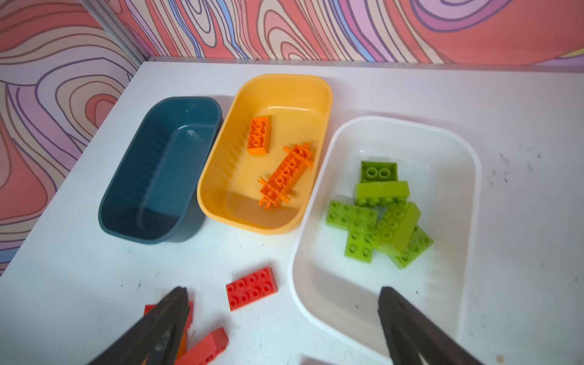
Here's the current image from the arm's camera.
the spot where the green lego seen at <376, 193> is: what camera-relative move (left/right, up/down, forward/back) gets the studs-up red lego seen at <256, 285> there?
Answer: right by 15.6 centimeters, up by 11.5 centimeters, back by 0.7 centimeters
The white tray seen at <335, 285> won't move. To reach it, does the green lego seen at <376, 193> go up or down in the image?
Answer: down
